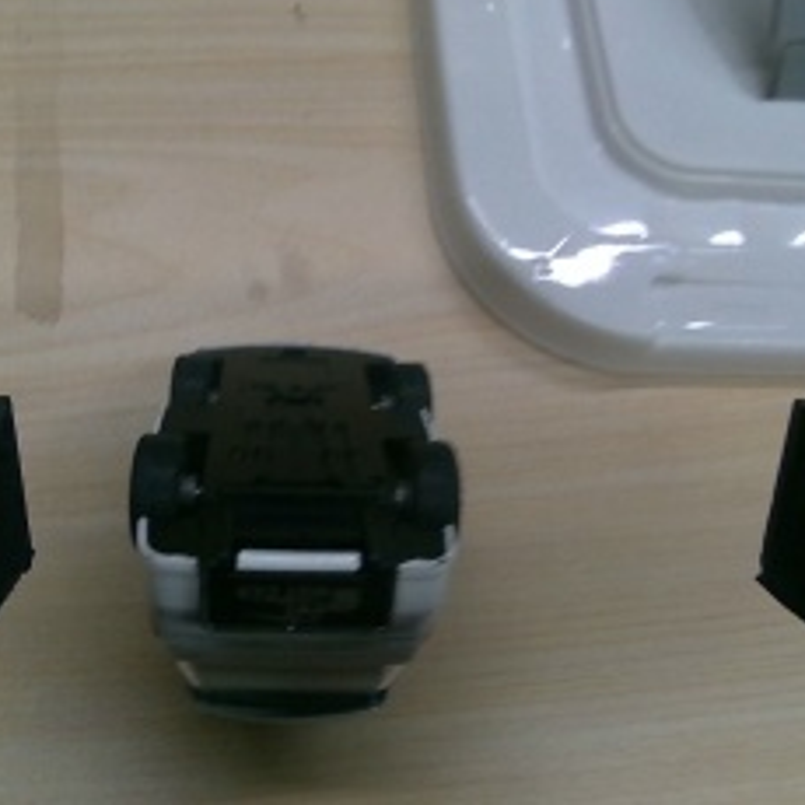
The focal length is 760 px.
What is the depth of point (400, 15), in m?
0.184
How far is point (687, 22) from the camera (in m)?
0.174
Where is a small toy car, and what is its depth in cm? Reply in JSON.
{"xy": [292, 509], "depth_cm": 9.3}
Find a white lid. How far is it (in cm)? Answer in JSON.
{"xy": [740, 176], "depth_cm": 16.2}
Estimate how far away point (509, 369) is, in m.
0.156
